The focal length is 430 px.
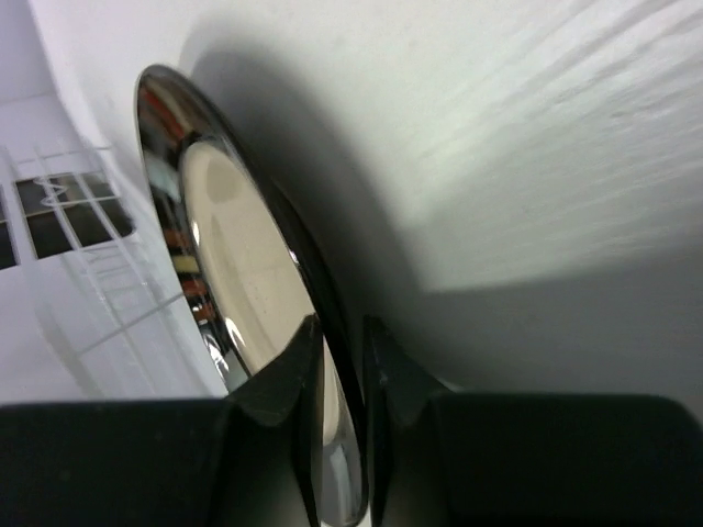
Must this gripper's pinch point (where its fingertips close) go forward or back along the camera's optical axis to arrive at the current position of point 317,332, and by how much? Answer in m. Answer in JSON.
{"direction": "back", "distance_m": 0.027}

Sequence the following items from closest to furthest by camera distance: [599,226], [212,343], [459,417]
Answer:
[459,417]
[599,226]
[212,343]

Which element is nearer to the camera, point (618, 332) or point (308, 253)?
point (618, 332)

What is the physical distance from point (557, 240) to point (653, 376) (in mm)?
28

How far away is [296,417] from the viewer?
0.066 m

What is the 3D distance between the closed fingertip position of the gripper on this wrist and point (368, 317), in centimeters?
1.6

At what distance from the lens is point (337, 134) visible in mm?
121

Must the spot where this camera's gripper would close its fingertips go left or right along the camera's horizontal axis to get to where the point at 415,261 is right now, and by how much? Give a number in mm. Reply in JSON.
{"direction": "right", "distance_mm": 18}

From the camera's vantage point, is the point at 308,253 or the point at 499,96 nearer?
the point at 499,96

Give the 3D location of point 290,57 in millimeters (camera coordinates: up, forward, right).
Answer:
(59, 123, -16)

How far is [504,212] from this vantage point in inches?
3.36

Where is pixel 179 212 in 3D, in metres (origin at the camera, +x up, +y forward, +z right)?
(0.029, 0.254, -0.099)

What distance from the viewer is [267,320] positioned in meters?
0.226

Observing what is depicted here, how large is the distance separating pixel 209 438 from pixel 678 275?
2.70 inches

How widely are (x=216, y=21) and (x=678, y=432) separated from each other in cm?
17.0

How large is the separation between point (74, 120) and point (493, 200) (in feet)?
2.914

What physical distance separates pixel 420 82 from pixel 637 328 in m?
0.061

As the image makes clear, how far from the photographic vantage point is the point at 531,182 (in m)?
0.078

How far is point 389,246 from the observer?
0.123m

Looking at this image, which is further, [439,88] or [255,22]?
[255,22]

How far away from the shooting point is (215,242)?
24.0 cm

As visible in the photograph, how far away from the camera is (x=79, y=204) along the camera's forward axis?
434 mm

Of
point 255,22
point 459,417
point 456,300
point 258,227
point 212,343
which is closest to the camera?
point 459,417

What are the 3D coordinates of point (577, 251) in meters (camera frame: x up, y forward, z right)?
(0.002, 0.076, 0.041)

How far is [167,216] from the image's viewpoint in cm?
26.3

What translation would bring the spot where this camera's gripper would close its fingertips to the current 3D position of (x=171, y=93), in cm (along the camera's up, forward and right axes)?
(8.7, 2.0, -6.9)

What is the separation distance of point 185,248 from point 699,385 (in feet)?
0.845
